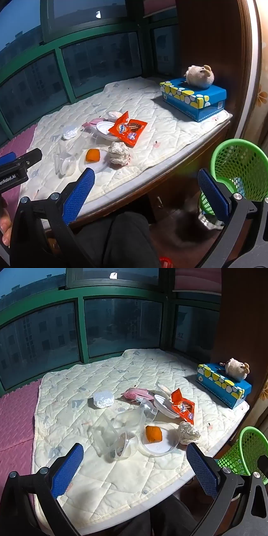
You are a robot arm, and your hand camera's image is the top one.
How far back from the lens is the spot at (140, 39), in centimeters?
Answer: 77.5 centimeters
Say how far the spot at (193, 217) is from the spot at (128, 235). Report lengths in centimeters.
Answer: 56.9 centimeters
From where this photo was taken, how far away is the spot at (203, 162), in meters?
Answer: 0.431 meters
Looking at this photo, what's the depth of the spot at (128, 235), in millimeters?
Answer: 253 millimeters
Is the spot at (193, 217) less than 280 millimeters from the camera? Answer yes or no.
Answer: no
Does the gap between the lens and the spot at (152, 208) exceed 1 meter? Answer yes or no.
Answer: no
